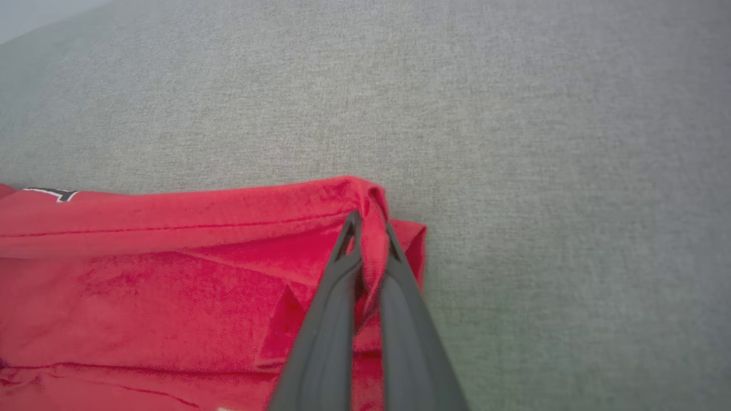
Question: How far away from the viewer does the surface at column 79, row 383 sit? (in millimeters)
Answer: 147 millimeters

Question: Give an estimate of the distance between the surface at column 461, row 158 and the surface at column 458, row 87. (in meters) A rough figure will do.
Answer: 0.05 meters

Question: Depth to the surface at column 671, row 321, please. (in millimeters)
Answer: 112 millimeters

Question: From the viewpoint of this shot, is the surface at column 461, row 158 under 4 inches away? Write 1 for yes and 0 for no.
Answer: 0

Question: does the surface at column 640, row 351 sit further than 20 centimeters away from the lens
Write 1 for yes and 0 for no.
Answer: 0

